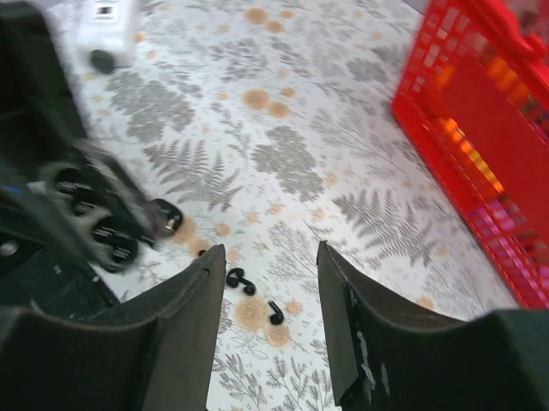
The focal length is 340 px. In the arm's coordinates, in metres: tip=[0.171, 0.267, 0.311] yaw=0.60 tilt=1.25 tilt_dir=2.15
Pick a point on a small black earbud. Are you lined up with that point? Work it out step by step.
Small black earbud: at (277, 318)
Where the gripper would land if it went straight down: (261, 309)
Error right in the picture ≈ 0.020 m
Error up in the picture ≈ -0.011 m
Picture right, in the arm's axes = (cos(yaw), sin(yaw)) = (cos(0.60), sin(0.60)) = (0.825, 0.565)
Picture up, in the arm's axes = (-sin(yaw), cos(yaw)) = (-0.565, 0.825)
Move = error right × picture right + error up × picture up = 0.020 × (0.825, 0.565) + (-0.011) × (-0.565, 0.825) = (0.023, 0.002) m
Goal = tip + move = (0.171, 0.267) + (0.023, 0.002) = (0.194, 0.269) m
Distance to move = √(0.023² + 0.002²) = 0.023 m
Lined up (within 0.02 m)? 0.023 ≥ 0.02, so no
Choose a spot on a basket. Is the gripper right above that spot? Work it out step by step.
Basket: at (469, 104)
Where the gripper would land if it went straight down: (261, 309)
Error right in the picture ≈ 0.230 m
Error up in the picture ≈ 0.210 m
Picture right, in the arm's axes = (cos(yaw), sin(yaw)) = (cos(0.60), sin(0.60)) = (0.825, 0.565)
Picture up, in the arm's axes = (-sin(yaw), cos(yaw)) = (-0.565, 0.825)
Move = error right × picture right + error up × picture up = 0.230 × (0.825, 0.565) + 0.210 × (-0.565, 0.825) = (0.071, 0.303) m
Goal = tip + move = (0.171, 0.267) + (0.071, 0.303) = (0.242, 0.570) m
Distance to move = √(0.071² + 0.303²) = 0.311 m
Lined up (within 0.02 m)? 0.311 ≥ 0.02, so no
